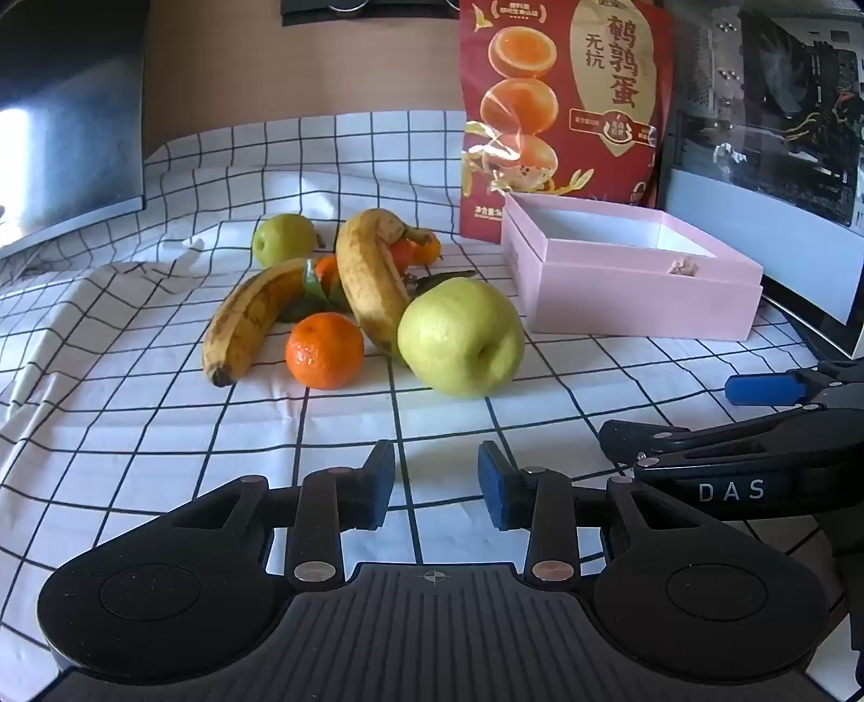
- Tap the green pear-like fruit @ 460,337 on its left side, camera view. Does the green pear-like fruit @ 460,337 end up farther or closer, relative to the banana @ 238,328? Return JSON.
- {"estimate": "farther"}
- Once the image is turned upside down by a half-turn rotation, is the banana on the left or right of the green pear-like fruit @ 460,337? Return JSON.
- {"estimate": "right"}
